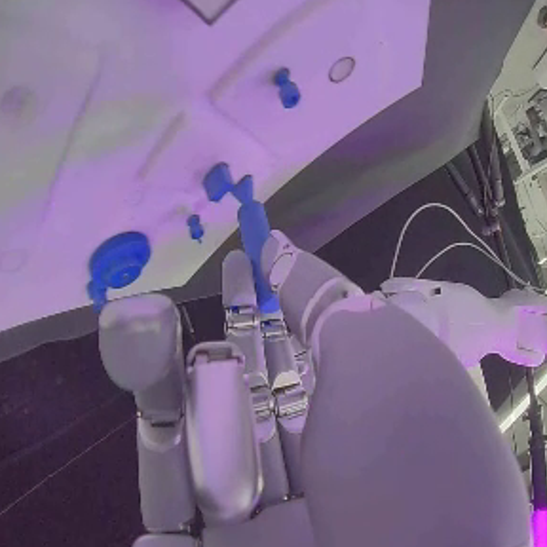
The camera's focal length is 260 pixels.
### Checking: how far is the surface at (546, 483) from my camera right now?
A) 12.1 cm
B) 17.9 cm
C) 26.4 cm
C) 26.4 cm

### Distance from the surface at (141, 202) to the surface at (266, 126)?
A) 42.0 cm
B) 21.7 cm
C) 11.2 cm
C) 11.2 cm

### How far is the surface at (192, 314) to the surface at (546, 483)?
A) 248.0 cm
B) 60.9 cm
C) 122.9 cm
C) 122.9 cm

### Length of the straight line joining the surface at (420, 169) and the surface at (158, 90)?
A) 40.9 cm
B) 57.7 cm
B) 57.7 cm

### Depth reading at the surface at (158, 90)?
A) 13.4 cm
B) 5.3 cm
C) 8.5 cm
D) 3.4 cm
A) 13.4 cm

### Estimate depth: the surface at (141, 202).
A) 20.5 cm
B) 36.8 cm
A) 20.5 cm

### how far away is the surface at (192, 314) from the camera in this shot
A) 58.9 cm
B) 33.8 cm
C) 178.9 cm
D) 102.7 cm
D) 102.7 cm

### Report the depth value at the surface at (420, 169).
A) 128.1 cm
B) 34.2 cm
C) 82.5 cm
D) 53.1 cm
D) 53.1 cm

